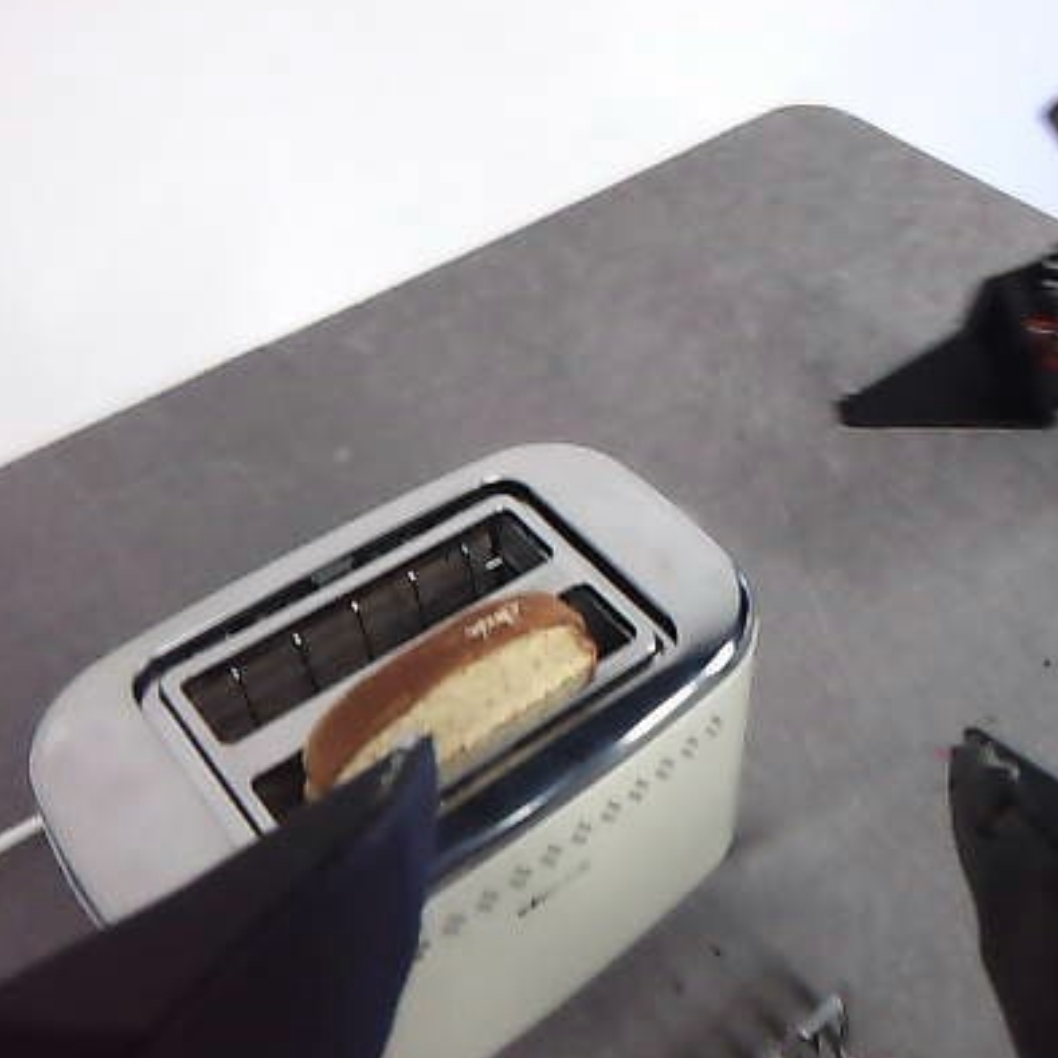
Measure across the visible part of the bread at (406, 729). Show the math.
Physical span ≈ 10.7 cm
Edge pixels: (303, 797), (580, 617)
Apparent span = √((580 - 303)² + (797 - 617)²) = 330 px
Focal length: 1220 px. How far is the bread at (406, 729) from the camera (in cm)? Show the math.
Distance from the camera = focal length × physical span / apparent span = 1220 × 10.7 / 330 = 39.6 cm
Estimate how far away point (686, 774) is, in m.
0.47
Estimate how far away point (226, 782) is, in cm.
40.9
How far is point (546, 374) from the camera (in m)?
0.83
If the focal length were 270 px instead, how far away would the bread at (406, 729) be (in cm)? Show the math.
Distance from the camera = focal length × physical span / apparent span = 270 × 10.7 / 330 = 8.8 cm
